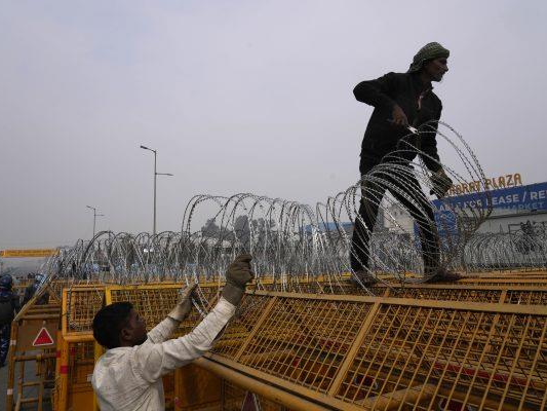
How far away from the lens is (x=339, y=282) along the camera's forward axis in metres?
3.68

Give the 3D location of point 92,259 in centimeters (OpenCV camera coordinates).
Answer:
(-341, 102, 807)

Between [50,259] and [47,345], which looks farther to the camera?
[50,259]

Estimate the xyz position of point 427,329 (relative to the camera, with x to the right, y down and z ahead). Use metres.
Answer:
(0.82, 0.66, 2.29)

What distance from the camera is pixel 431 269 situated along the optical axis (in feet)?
12.8

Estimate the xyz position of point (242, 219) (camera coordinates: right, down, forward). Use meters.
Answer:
(-0.28, 0.13, 3.93)

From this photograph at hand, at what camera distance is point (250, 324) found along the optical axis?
10.1ft

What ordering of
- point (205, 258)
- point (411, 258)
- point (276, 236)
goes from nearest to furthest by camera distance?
point (276, 236)
point (205, 258)
point (411, 258)

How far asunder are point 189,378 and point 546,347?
8.10 ft

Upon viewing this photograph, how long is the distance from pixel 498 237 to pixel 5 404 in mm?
10951

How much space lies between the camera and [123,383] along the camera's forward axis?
2399 millimetres

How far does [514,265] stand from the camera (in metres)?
11.7

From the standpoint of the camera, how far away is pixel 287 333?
2555mm

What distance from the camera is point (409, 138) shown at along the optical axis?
4.17m

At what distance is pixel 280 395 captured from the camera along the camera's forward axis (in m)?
1.89

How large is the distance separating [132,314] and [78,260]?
21.1 ft

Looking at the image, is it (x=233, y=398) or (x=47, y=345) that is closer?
(x=233, y=398)

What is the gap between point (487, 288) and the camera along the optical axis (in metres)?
2.74

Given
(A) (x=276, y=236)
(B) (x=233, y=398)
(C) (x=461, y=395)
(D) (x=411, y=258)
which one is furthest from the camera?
(D) (x=411, y=258)

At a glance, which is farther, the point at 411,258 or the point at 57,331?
the point at 411,258

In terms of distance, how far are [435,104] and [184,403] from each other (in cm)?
363

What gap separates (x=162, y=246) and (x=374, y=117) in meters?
4.78

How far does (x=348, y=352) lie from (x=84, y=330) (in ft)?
12.0
